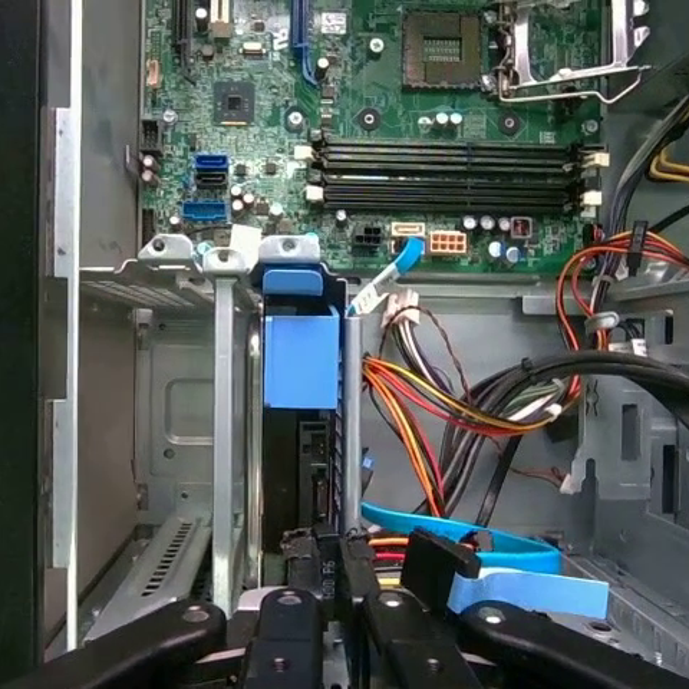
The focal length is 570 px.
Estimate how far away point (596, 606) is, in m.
0.125
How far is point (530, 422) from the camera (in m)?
0.246
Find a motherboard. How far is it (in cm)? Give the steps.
Pixel: (349, 122)
Edge pixels: (141, 137), (600, 137)
Span in the image = 600 - 141 = 459 px
Actual span: about 24.2 cm
Depth = focal length * actual span / span in the image = 570 * 24.2 / 459 = 30.1 cm
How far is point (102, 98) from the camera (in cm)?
24.1
